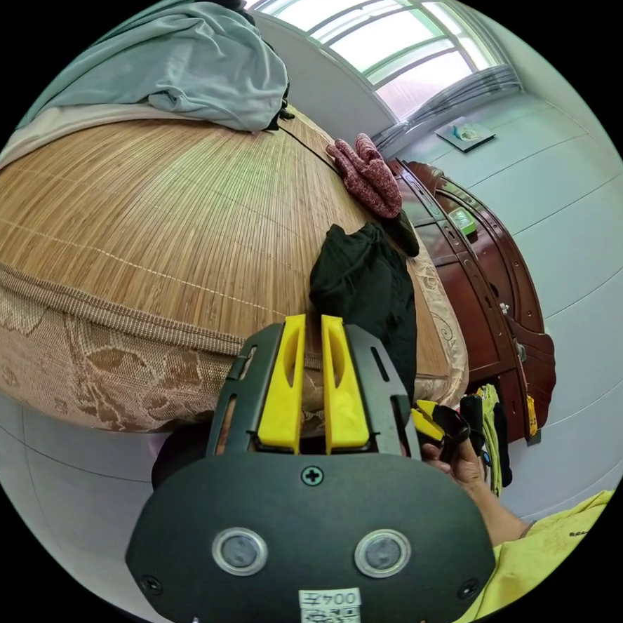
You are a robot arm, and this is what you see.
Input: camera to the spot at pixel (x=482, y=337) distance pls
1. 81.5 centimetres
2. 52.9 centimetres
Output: 1
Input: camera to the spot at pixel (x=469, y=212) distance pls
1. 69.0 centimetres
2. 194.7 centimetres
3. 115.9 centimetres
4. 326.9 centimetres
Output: 3
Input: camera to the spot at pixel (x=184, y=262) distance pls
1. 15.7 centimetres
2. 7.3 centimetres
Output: 1
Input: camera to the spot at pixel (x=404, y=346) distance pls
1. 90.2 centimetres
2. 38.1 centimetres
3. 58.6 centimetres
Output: 2
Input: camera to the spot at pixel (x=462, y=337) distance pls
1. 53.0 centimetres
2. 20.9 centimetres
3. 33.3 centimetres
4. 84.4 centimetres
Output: 4
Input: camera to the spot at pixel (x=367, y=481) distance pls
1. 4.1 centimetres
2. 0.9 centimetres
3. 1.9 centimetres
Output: 1
